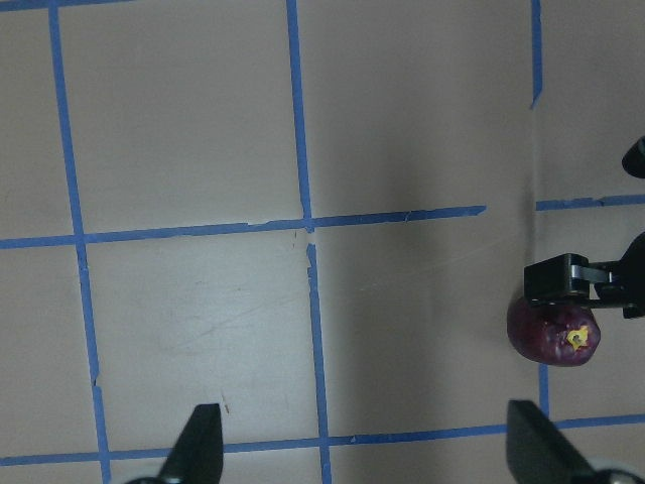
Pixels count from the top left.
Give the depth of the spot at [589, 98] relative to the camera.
About 47.3 cm.
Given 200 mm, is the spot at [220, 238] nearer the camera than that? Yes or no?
no
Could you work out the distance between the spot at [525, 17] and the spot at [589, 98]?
Roughly 10.4 cm in a straight line.
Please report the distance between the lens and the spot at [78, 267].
It's roughly 49.0 cm from the lens.
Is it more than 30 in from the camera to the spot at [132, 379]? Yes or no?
no
